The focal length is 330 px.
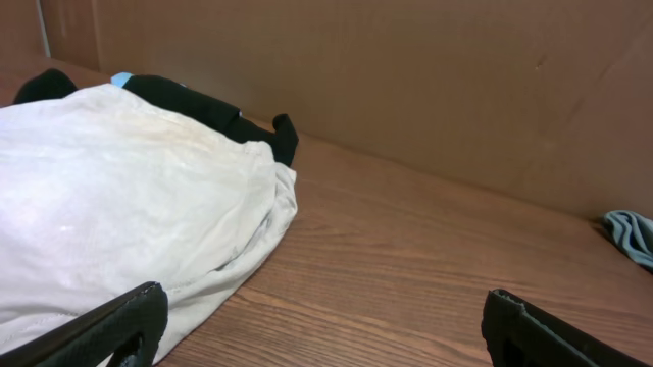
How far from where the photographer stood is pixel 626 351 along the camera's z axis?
0.366 metres

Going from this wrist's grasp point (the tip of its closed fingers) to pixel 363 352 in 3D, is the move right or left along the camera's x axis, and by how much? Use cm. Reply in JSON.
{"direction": "right", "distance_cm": 3.0}

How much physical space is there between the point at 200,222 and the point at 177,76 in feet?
1.329

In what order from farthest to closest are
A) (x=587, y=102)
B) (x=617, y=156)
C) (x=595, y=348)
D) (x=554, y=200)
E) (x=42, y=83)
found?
1. (x=554, y=200)
2. (x=617, y=156)
3. (x=587, y=102)
4. (x=42, y=83)
5. (x=595, y=348)

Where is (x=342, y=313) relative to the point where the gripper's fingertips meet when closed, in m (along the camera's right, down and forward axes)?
(0.014, 0.083, 0.204)

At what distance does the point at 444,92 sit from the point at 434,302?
35.2 cm

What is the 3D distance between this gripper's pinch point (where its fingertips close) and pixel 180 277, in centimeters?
19.1

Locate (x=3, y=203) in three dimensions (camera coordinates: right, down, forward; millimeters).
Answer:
(-233, 13, 236)

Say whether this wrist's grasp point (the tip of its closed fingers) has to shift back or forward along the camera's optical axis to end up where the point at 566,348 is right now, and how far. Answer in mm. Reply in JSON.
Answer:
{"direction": "back", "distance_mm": 31}

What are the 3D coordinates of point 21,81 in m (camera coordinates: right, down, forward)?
(-0.466, -0.158, 0.499)

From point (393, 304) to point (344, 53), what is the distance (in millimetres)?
390

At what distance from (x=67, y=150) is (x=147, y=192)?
8.5 cm

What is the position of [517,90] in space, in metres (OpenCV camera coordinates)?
(0.306, -0.153, 0.532)

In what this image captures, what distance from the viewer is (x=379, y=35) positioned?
0.511 metres

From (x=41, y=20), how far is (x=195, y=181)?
518mm

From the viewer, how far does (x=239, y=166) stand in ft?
1.337

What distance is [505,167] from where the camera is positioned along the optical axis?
2.014ft

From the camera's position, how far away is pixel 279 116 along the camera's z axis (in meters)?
0.536

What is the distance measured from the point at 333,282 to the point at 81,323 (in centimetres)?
27.5

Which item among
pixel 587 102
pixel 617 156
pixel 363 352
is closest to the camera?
pixel 363 352

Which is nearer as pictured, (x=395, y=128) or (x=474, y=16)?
(x=474, y=16)

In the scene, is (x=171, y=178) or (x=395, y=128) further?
(x=395, y=128)

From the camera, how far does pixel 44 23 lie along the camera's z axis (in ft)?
1.889

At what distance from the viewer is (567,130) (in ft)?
1.845

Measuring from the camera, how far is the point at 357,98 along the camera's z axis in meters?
0.572

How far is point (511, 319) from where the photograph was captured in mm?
82

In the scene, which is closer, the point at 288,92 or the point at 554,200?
the point at 288,92
